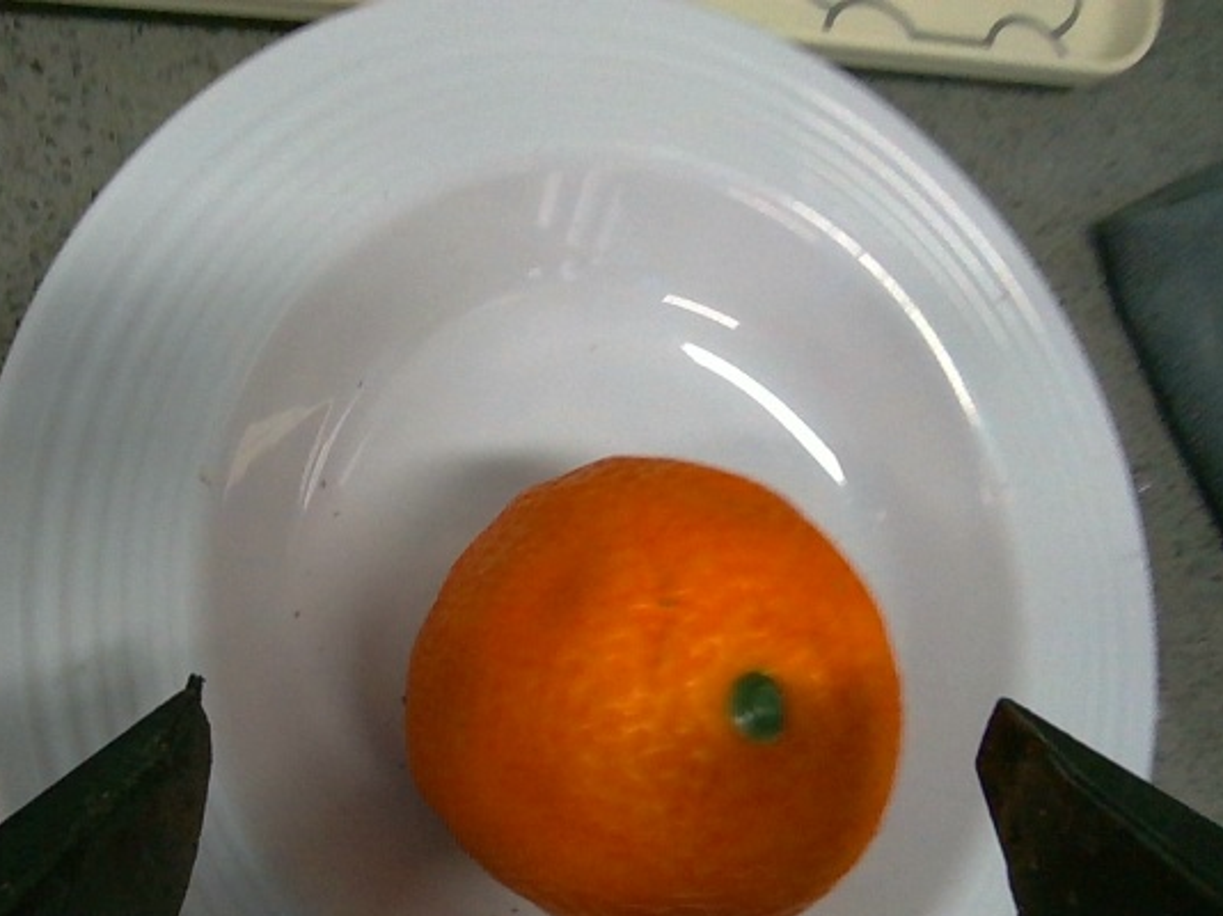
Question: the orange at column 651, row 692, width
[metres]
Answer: Roughly 0.066 m

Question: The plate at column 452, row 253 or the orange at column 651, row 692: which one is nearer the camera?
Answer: The orange

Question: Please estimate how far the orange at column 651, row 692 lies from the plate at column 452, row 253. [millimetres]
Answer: Roughly 93 mm

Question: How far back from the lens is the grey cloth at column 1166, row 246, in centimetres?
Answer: Roughly 23.6 cm

